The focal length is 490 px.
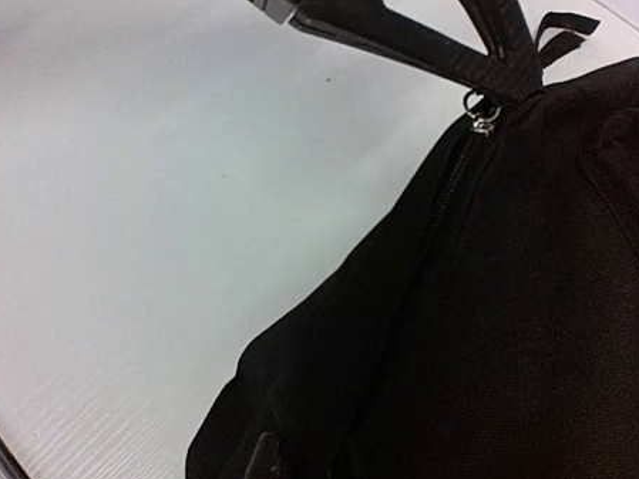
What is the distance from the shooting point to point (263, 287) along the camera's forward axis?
0.934 ft

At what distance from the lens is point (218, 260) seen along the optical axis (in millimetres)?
289

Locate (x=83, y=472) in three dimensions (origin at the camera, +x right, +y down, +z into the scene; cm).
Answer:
(-12.6, 12.8, 22.4)

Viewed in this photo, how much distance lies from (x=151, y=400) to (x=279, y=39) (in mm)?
295

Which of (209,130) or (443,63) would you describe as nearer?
(443,63)

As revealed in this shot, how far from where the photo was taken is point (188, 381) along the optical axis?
0.26 meters

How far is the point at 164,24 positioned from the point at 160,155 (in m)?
0.14

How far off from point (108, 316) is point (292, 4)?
0.22m

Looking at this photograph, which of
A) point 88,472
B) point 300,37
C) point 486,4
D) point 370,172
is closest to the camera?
point 486,4

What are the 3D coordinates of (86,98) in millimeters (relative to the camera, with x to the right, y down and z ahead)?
(-180, -106, 337)

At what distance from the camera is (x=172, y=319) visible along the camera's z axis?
270 mm

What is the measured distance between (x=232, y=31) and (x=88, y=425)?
1.044ft

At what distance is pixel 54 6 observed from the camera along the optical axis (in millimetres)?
386

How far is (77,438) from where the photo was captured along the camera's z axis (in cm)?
23.1

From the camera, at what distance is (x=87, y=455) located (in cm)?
22.8

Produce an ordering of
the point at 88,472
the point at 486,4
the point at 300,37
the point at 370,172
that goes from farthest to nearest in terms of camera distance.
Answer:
the point at 300,37
the point at 370,172
the point at 88,472
the point at 486,4

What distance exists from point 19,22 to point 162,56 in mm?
170

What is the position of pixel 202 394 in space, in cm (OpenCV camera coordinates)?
(-6.3, 8.5, 25.3)

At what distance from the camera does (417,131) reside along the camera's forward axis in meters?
0.35

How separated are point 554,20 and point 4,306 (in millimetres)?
554

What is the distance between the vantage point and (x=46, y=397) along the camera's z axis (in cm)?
23.9

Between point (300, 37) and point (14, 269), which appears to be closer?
point (14, 269)

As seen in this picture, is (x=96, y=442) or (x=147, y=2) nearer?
(x=96, y=442)
